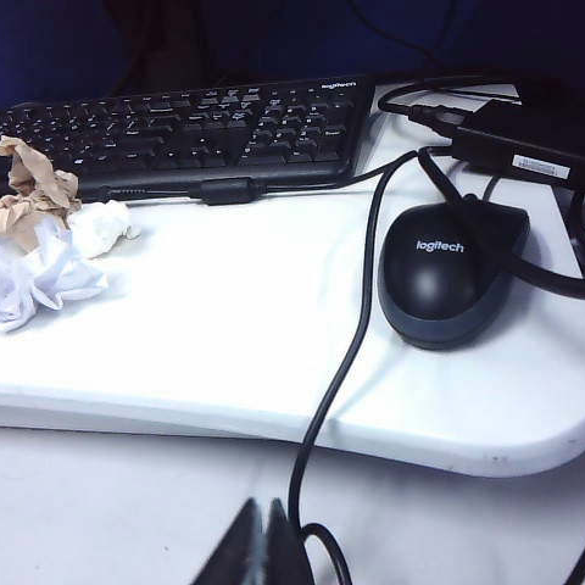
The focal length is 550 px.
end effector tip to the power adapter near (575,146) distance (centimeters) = 31.2
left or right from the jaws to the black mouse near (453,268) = right
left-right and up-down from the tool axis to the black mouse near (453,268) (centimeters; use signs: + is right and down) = 6.3, 2.8
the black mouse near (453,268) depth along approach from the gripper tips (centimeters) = 13.5
